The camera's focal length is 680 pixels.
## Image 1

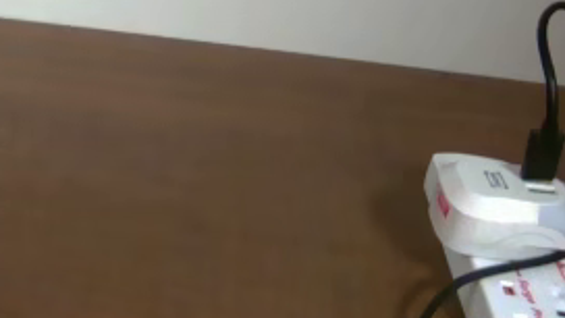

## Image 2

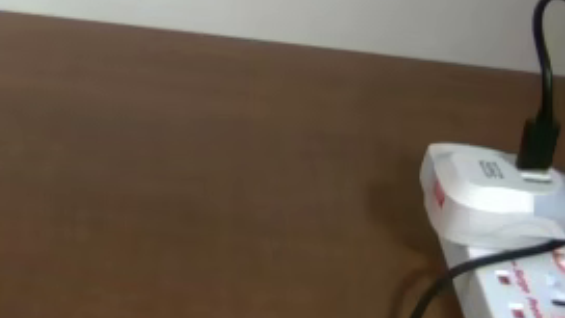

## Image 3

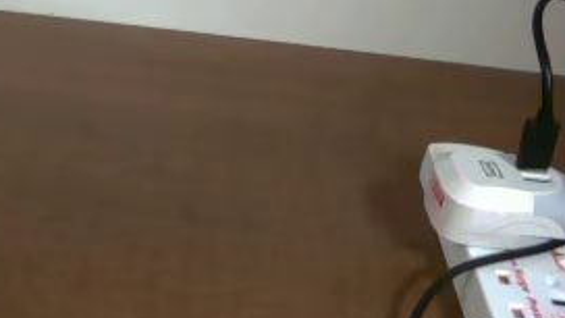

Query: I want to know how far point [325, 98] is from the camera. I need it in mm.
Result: 547
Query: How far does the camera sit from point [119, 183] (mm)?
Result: 406
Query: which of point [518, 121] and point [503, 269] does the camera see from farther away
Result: point [518, 121]
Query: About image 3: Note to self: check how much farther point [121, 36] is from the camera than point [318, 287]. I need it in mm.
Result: 220
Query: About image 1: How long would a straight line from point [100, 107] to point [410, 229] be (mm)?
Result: 230
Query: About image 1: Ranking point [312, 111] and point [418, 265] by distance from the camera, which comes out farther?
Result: point [312, 111]
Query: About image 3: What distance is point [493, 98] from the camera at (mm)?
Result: 595
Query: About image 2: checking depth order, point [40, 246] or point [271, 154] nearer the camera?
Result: point [40, 246]
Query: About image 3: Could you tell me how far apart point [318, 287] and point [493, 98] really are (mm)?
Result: 297
